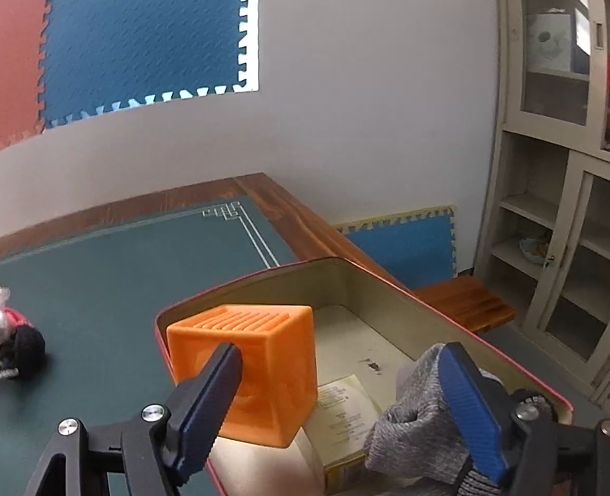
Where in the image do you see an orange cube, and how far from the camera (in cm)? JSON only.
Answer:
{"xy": [254, 366], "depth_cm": 11.6}

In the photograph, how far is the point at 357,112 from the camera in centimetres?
84.9

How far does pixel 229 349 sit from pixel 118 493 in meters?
0.16

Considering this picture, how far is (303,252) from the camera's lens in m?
0.42

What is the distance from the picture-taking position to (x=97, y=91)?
0.60m

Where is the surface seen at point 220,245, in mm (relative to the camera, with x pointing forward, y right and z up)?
(441, -117, 3)

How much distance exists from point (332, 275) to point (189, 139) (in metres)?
0.61

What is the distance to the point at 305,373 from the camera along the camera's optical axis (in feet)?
0.47

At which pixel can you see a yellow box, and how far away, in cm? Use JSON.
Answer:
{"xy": [346, 416], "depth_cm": 14.8}

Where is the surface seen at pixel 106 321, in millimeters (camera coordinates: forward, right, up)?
(297, -217, -76)

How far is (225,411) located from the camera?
9.1 cm

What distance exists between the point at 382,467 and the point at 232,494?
0.322ft

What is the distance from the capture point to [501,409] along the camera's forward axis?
0.06m

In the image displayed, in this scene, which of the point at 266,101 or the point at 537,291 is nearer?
the point at 266,101

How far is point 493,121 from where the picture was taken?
1032mm

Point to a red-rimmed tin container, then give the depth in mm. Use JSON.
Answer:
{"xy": [399, 294], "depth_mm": 230}

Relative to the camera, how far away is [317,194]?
36.08 inches

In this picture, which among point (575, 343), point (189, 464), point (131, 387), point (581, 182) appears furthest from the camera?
point (575, 343)

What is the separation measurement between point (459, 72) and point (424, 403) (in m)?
1.13

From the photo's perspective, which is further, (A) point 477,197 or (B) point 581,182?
(A) point 477,197
